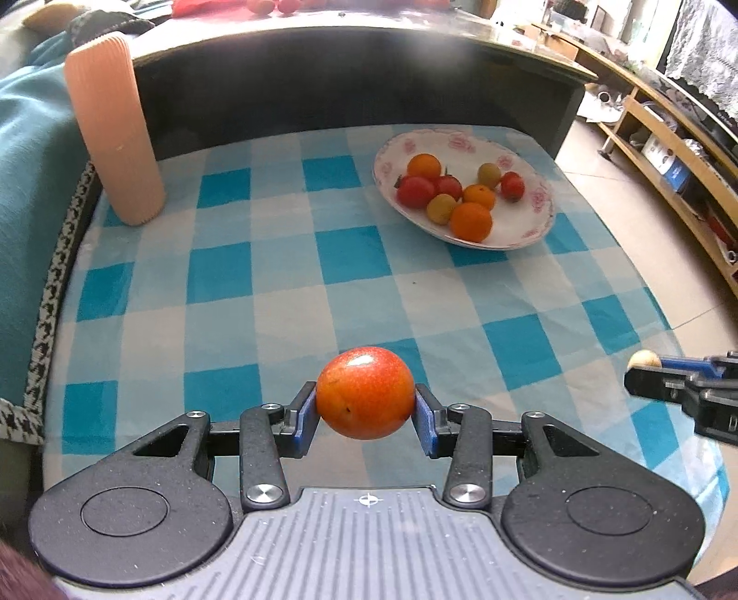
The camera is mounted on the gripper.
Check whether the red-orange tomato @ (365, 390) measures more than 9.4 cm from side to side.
no
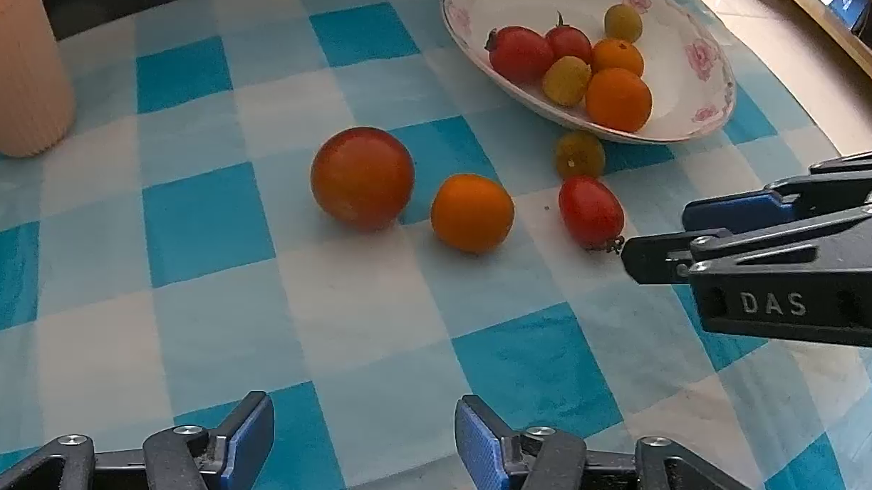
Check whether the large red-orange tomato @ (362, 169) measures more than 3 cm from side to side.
yes
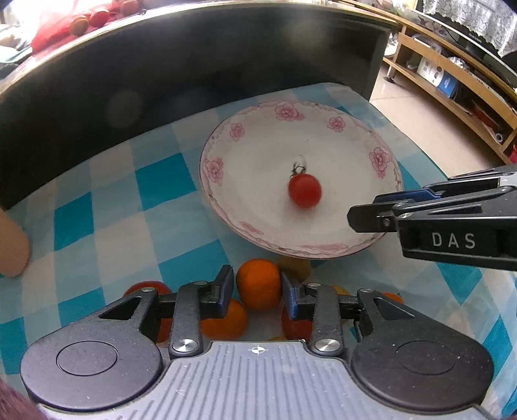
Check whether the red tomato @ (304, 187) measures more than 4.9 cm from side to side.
no
